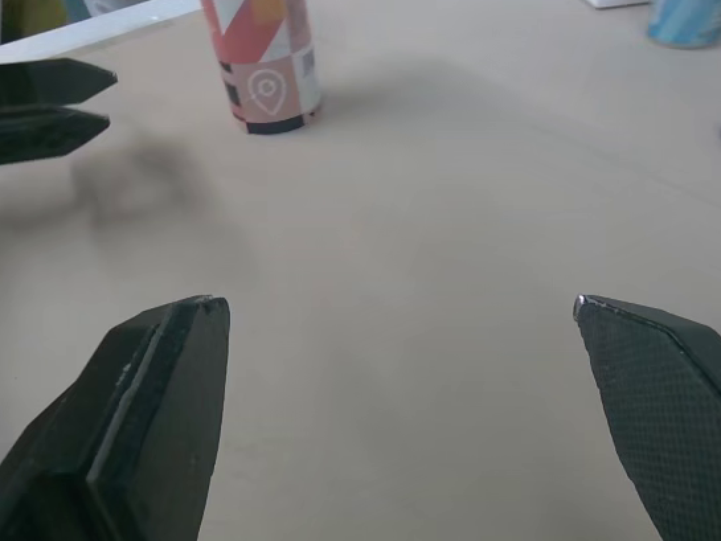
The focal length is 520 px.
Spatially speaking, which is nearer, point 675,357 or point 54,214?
point 675,357

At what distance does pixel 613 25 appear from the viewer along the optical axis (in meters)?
0.415

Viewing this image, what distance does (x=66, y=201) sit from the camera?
311 mm

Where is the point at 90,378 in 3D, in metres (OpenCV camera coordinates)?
(-0.034, 0.014, 0.064)

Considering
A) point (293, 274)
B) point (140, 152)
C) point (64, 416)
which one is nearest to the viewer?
point (64, 416)

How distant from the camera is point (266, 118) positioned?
1.098ft

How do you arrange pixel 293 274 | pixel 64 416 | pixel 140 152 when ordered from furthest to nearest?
pixel 140 152
pixel 293 274
pixel 64 416

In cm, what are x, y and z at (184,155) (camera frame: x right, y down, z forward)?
(-11.6, -7.6, 33.8)

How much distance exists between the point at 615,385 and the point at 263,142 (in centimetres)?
29.2

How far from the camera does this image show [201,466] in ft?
0.253

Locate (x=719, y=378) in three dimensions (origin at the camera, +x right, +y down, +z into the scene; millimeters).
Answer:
(46, 14, 66)

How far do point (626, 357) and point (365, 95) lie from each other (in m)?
0.318

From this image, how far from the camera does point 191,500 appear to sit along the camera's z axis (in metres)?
0.072

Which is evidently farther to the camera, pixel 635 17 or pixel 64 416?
pixel 635 17

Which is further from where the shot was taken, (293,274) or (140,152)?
(140,152)

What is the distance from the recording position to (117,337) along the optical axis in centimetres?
7.1

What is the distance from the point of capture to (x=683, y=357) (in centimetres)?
7.1

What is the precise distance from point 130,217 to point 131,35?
0.316m

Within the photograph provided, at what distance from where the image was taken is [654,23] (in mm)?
379

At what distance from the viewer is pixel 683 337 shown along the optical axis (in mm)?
74

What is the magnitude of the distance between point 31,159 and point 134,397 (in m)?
0.284

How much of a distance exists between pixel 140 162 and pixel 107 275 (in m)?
0.106

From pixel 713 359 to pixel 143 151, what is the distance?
13.81 inches
